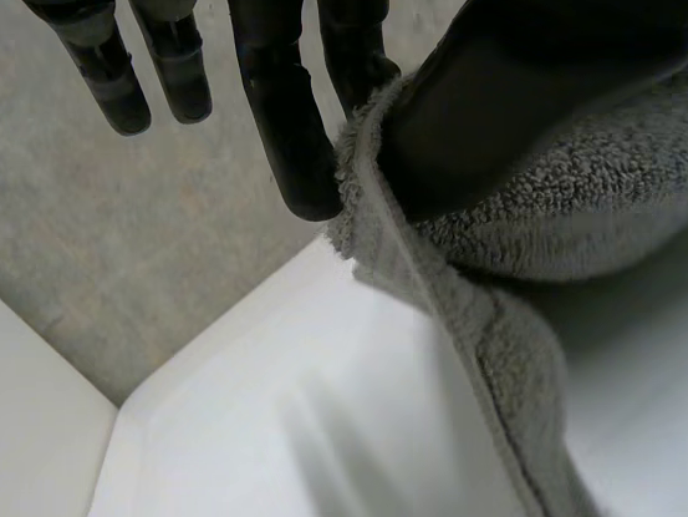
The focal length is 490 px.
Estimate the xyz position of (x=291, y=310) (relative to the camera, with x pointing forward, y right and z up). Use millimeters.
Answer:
(539, -58, -58)

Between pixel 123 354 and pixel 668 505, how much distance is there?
64.7cm

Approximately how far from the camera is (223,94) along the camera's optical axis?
63.7 centimetres

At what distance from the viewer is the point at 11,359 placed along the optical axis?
0.53 metres

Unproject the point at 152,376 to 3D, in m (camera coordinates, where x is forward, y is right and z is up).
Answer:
(0.662, -0.263, -0.162)

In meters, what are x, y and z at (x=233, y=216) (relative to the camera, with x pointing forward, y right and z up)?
(0.669, -0.152, 0.058)

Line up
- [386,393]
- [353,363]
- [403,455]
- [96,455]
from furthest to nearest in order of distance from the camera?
[96,455], [353,363], [386,393], [403,455]

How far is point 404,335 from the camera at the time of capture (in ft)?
1.21

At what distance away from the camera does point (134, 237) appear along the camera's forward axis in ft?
2.09

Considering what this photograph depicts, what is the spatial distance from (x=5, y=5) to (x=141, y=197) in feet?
0.85

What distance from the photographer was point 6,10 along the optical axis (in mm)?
552

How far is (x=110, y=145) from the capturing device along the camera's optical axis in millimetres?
608

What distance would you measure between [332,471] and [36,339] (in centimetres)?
48.6

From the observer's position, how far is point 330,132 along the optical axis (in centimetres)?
69.0

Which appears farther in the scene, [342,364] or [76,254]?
[76,254]

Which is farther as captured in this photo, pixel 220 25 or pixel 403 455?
pixel 220 25

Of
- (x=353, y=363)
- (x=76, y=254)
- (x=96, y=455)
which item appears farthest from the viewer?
(x=76, y=254)

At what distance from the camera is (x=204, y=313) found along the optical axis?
0.68 meters

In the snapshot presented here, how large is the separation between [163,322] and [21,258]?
0.19 metres

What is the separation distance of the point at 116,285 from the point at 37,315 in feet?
0.34

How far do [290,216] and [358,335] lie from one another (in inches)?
12.64

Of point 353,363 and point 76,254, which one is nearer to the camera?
point 353,363

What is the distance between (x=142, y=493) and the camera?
413 mm
